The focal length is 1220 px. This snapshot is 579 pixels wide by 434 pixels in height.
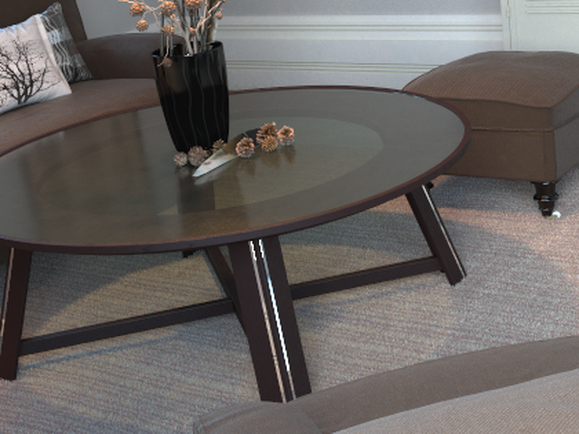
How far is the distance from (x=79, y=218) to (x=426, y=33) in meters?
2.85

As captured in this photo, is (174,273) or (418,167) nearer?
(418,167)

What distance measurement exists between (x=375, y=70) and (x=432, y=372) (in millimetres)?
3679

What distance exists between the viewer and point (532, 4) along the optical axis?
4.36 meters

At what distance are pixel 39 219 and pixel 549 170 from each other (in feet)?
5.11

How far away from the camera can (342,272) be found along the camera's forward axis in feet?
11.4

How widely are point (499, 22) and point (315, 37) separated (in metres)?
0.93

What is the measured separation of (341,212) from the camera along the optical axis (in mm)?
2525

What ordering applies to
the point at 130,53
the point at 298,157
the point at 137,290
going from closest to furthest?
1. the point at 298,157
2. the point at 137,290
3. the point at 130,53

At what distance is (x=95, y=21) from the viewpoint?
5.63m

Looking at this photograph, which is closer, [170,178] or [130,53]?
[170,178]

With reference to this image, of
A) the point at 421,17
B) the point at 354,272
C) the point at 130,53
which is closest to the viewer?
the point at 354,272

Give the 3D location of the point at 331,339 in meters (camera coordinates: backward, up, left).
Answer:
(-3.06, -0.31, -0.11)

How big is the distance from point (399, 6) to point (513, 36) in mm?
942

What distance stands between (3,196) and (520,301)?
1.32 meters

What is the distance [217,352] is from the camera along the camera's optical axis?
10.1ft

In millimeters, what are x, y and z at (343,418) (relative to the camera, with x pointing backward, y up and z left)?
(-1771, -292, -79)

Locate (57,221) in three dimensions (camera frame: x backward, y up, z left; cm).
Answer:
(-271, -1, 51)

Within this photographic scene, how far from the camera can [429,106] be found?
3.23 m

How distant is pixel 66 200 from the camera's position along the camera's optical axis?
2846 millimetres

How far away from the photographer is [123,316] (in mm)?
3380

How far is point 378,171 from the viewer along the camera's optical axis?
2.75 meters

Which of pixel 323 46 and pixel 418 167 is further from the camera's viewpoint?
pixel 323 46
